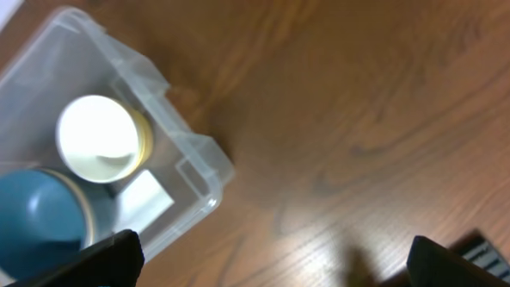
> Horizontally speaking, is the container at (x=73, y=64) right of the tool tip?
no
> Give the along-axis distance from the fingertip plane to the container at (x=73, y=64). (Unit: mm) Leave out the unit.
300
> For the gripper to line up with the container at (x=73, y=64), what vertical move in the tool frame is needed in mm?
up by 28
